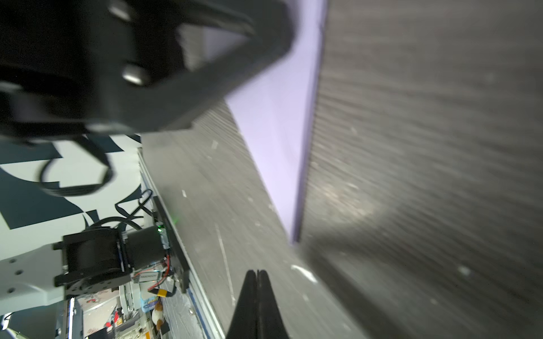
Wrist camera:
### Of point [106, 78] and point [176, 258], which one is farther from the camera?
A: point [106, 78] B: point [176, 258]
B

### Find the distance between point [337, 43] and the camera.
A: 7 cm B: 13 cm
A

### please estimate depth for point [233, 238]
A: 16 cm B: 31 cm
A

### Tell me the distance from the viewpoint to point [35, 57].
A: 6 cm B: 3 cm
A

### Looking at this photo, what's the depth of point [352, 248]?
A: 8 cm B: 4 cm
A

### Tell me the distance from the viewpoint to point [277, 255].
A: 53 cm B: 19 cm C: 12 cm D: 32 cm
C

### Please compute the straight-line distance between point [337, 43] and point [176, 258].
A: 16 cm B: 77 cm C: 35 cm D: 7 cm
C

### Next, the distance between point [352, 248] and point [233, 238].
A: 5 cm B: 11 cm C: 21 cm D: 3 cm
B

